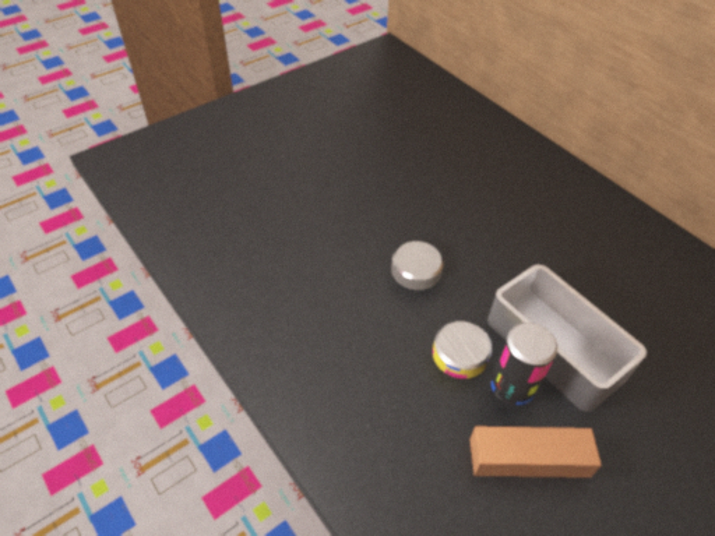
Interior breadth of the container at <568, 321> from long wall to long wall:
9.3 centimeters
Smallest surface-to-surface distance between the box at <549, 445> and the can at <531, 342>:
5.2 centimeters
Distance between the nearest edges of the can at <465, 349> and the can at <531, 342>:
1.4 centimeters
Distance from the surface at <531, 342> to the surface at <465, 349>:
11.8 centimeters
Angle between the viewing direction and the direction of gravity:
40 deg
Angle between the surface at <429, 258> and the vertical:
90 deg
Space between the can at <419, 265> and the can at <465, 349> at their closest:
9.0 centimeters
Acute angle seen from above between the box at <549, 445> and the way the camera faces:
89 deg
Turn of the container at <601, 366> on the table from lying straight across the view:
53 deg
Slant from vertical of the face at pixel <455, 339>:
90 deg
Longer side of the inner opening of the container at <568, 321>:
19.3 centimeters
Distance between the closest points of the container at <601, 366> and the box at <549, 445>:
4.8 centimeters
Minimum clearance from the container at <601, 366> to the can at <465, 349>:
3.4 centimeters
